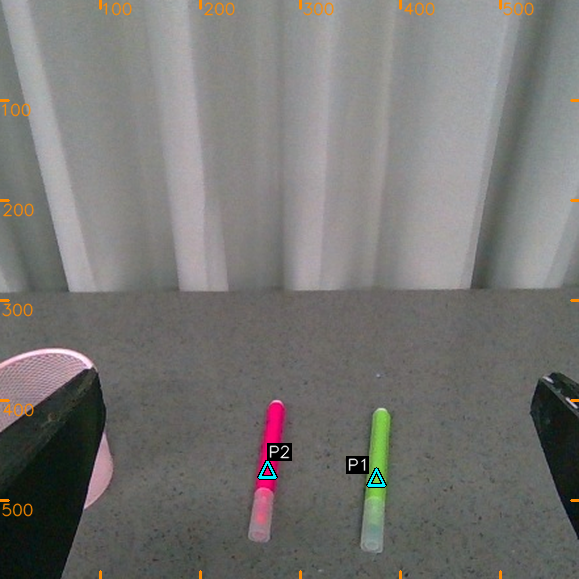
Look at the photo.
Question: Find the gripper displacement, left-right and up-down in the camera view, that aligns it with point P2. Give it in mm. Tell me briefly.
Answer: Translate 8 mm to the left and 277 mm down.

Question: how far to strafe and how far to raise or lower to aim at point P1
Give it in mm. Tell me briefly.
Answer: About 78 mm to the right and 276 mm down.

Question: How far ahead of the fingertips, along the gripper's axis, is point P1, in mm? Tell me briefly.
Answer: About 197 mm, forward only.

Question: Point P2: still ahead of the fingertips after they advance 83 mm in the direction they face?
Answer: yes

